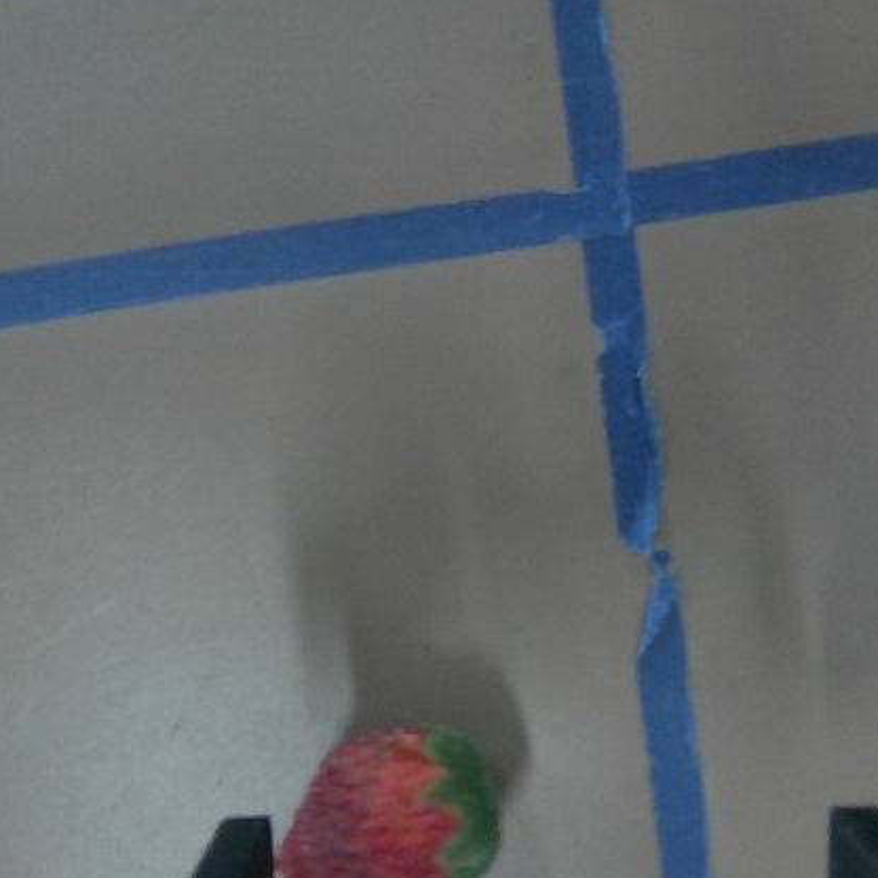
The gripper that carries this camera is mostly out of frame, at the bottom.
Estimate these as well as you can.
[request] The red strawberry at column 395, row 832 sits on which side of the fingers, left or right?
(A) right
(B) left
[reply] (B) left
